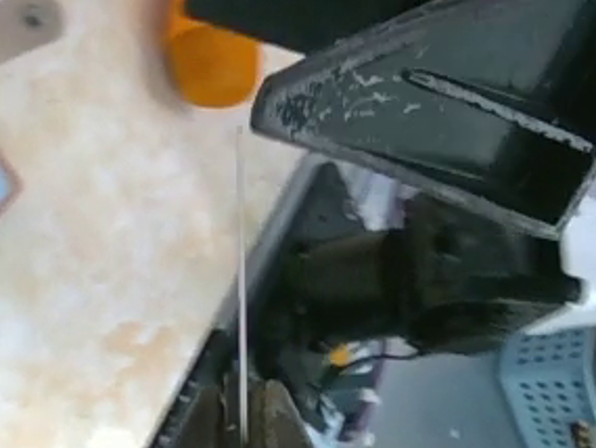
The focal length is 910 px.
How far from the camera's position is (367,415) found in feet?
1.925

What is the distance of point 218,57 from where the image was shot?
449 mm

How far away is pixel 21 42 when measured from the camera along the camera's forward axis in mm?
337

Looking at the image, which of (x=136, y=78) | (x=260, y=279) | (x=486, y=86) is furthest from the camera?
(x=260, y=279)

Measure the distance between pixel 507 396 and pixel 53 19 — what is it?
2.090ft

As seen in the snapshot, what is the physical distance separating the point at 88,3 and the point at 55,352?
163 mm

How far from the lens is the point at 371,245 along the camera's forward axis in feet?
1.644

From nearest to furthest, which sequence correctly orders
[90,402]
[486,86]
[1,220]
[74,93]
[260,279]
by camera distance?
[486,86] → [1,220] → [90,402] → [74,93] → [260,279]

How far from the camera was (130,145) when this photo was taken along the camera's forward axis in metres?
0.424

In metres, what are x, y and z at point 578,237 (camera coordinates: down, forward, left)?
(0.007, 0.457, -0.138)

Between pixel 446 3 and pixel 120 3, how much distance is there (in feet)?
0.888

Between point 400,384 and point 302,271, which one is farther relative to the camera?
point 400,384

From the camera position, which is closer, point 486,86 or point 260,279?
point 486,86

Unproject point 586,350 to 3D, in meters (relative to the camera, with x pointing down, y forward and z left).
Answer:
(0.112, 0.806, -0.253)

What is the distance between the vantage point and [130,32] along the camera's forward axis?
44.0 centimetres

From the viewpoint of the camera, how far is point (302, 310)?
20.10 inches

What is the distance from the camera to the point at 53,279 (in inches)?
14.36

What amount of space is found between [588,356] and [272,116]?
2.197 feet

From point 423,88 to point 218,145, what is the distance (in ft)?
0.968

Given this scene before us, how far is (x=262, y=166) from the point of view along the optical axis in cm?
53.3

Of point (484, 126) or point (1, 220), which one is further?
point (1, 220)

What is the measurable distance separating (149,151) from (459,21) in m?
0.260

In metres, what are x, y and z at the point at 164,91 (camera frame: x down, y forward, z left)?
(-0.066, 0.458, 0.068)
